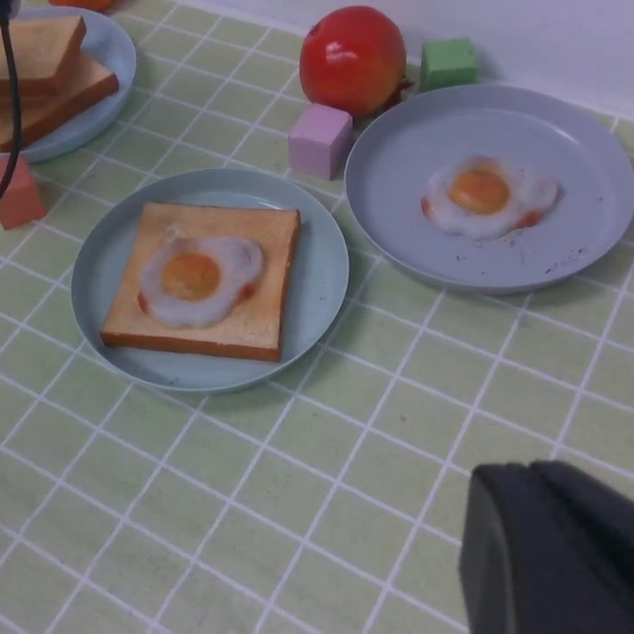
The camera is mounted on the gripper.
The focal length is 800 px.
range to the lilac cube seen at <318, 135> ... 56.8 cm
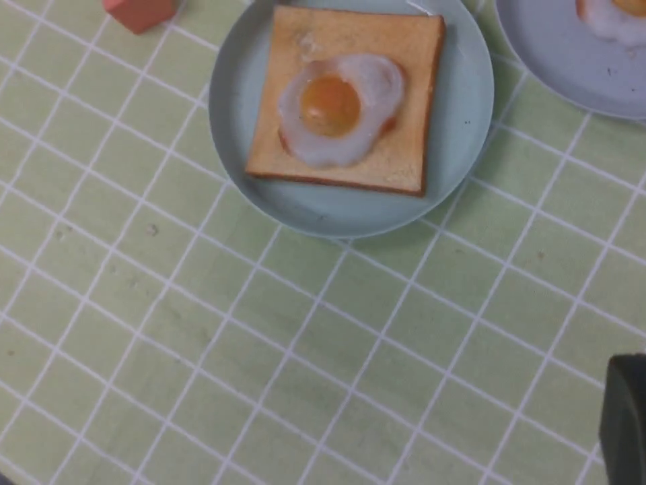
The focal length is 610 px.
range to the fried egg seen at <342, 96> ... 38.6 cm
